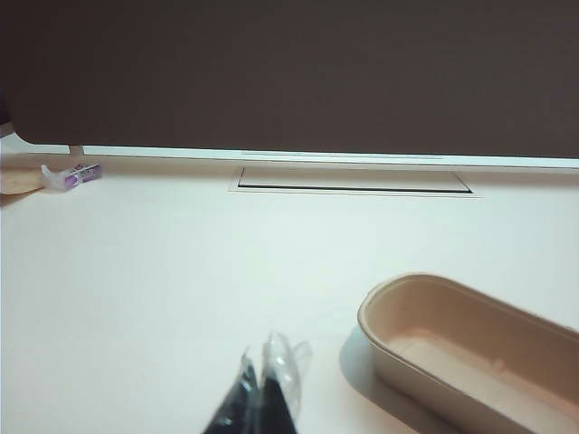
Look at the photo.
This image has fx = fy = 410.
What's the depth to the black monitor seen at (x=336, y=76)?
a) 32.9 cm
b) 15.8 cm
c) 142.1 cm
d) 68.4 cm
d)

